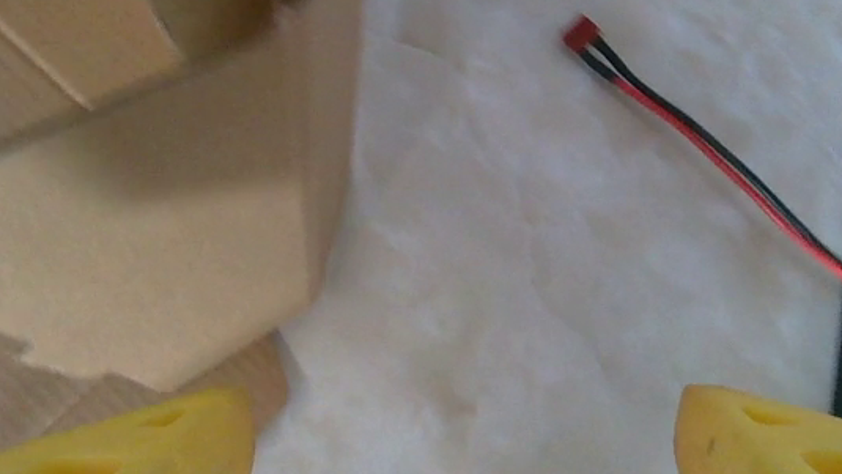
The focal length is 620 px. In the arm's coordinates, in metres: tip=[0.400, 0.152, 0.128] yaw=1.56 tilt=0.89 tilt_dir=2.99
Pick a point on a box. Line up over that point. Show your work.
Box: at (181, 210)
Spot straight below the gripper: (402, 445)
Error right in the picture: about -0.044 m
Error up in the picture: about 0.028 m
Picture right, in the arm's axes = (cos(yaw), sin(yaw)) = (cos(1.56), sin(1.56)) = (0.011, 1.000)
Picture up, in the arm's axes = (-sin(yaw), cos(yaw)) = (-1.000, 0.011)
Move = error right * picture right + error up * picture up = -0.044 * (0.011, 1.000) + 0.028 * (-1.000, 0.011) = (-0.028, -0.044) m
New position = tip + move = (0.400, 0.152) + (-0.028, -0.044) = (0.372, 0.108) m
Length of the move = sqrt((-0.028)^2 + (-0.044)^2) = 0.052 m
Lined up already (within 0.02 m)? 0.052 >= 0.02, so no
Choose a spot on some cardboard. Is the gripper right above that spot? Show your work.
Cardboard: at (13, 402)
Spot straight below the gripper: (402, 445)
Error right in the picture: about -0.116 m
Error up in the picture: about 0.011 m
Picture right, in the arm's axes = (cos(yaw), sin(yaw)) = (cos(1.56), sin(1.56)) = (0.011, 1.000)
Picture up, in the arm's axes = (-sin(yaw), cos(yaw)) = (-1.000, 0.011)
Move = error right * picture right + error up * picture up = -0.116 * (0.011, 1.000) + 0.011 * (-1.000, 0.011) = (-0.012, -0.116) m
New position = tip + move = (0.400, 0.152) + (-0.012, -0.116) = (0.388, 0.036) m
Length of the move = sqrt((-0.012)^2 + (-0.116)^2) = 0.117 m
Lined up (within 0.02 m)? 0.117 >= 0.02, so no
